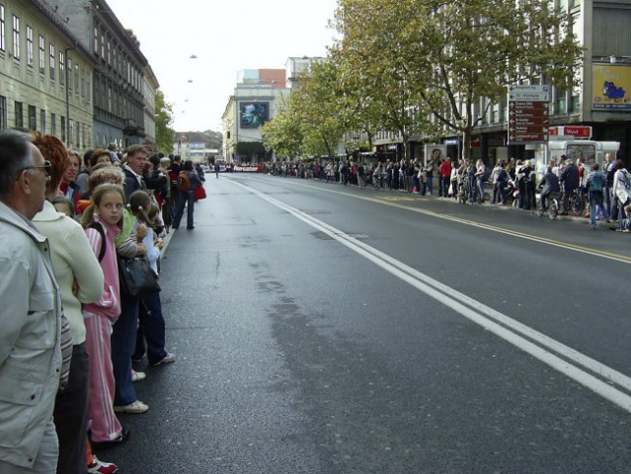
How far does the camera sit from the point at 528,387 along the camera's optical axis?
512cm

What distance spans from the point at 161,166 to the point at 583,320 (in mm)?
10207

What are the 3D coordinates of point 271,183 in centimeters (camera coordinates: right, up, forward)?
(-311, 376, 5316)

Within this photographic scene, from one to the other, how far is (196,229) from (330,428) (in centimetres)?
1371

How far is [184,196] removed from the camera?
18.2 m

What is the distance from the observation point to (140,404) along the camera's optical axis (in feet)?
15.8

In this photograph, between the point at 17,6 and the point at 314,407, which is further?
the point at 17,6

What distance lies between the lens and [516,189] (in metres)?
25.9

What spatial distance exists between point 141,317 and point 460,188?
25042mm

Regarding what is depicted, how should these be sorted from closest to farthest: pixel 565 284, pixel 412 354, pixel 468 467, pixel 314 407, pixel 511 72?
pixel 468 467 → pixel 314 407 → pixel 412 354 → pixel 565 284 → pixel 511 72

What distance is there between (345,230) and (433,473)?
43.0 feet

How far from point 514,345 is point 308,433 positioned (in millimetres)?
2566

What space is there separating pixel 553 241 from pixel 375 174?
32466 mm

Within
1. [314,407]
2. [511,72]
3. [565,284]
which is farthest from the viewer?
[511,72]

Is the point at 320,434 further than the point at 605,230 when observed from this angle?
No

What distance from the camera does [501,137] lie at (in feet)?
154

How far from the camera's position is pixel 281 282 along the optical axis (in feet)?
31.9

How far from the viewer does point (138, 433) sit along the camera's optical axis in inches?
174

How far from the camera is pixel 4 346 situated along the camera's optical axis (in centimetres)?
228

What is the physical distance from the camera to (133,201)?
5.32 meters

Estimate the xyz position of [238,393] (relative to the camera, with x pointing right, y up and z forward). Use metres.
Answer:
(-0.52, -1.05, 5.09)

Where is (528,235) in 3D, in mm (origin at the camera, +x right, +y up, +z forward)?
(4488, 31, 16000)

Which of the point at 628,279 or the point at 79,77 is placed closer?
the point at 628,279
